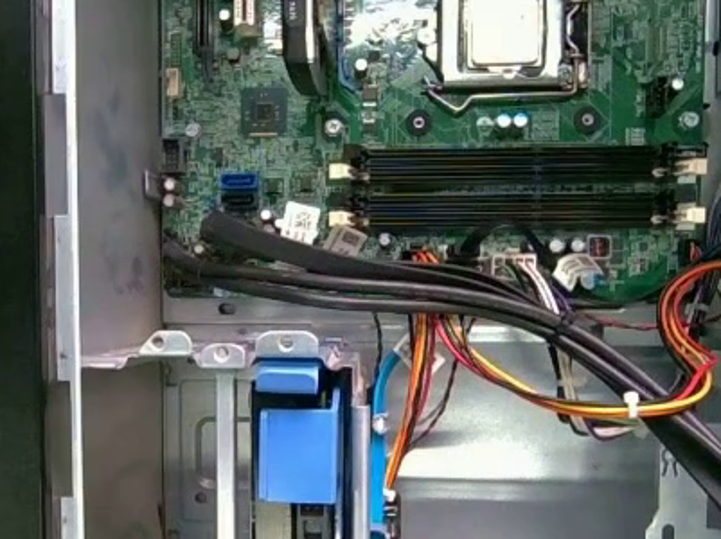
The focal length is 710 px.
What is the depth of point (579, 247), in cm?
31.0
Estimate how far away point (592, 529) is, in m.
0.345
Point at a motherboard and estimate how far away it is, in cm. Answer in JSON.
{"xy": [394, 83], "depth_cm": 32.6}
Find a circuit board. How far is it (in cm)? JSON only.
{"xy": [238, 117], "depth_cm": 33.5}
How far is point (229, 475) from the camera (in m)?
0.202
